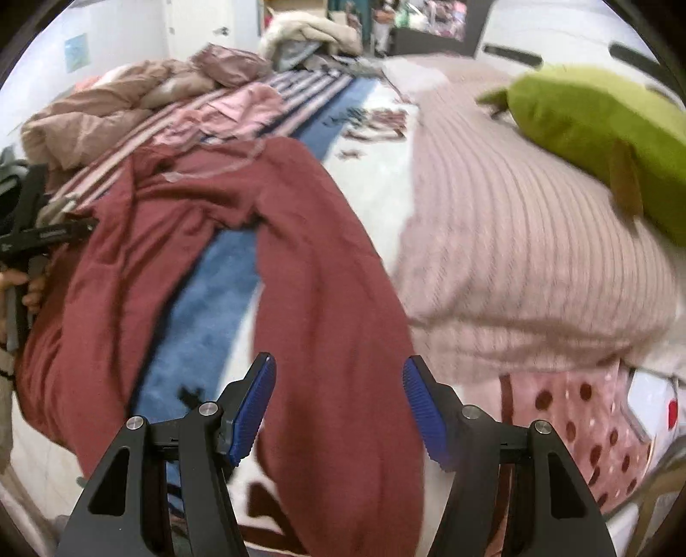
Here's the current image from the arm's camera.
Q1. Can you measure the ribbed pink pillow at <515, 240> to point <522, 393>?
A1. My estimate is 107 millimetres.

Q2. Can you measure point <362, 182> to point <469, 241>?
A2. My estimate is 179 millimetres.

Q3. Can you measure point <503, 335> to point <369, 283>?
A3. My estimate is 99 millimetres.

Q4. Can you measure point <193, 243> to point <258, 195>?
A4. My estimate is 78 millimetres.

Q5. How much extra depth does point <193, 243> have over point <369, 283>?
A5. Approximately 48 millimetres.

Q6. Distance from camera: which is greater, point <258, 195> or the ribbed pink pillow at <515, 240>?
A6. The more distant is point <258, 195>.

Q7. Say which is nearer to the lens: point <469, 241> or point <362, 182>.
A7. Point <469, 241> is nearer.

